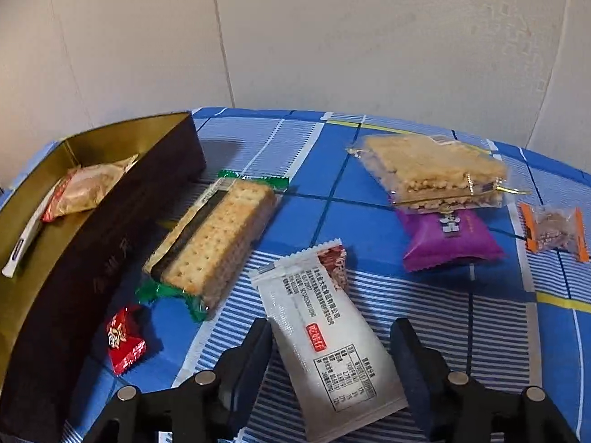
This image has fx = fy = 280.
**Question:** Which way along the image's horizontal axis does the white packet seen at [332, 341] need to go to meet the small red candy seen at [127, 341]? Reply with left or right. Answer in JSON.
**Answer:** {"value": "left"}

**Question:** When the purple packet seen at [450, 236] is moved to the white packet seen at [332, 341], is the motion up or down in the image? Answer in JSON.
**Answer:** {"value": "down"}

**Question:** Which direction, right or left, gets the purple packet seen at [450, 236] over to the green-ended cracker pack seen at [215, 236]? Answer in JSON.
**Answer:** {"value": "left"}

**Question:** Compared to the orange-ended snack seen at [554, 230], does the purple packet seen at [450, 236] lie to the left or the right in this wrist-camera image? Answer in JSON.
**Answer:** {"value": "left"}

